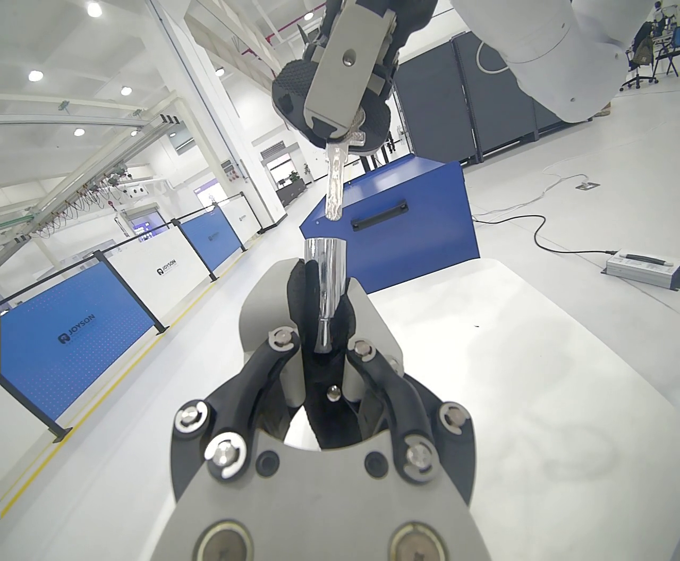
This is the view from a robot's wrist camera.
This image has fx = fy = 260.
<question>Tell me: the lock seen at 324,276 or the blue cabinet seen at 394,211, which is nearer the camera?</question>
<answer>Pretty sure it's the lock.</answer>
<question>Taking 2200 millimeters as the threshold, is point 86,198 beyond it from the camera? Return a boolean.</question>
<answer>true</answer>
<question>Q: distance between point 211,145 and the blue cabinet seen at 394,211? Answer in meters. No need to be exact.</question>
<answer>Looks like 5.63 meters.</answer>
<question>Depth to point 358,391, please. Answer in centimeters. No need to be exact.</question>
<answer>The camera is 8 centimeters from point 358,391.</answer>
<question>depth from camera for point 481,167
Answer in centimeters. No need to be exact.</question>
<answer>Maybe 336 centimeters.</answer>
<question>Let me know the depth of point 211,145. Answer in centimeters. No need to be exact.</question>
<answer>The camera is 495 centimeters from point 211,145.</answer>
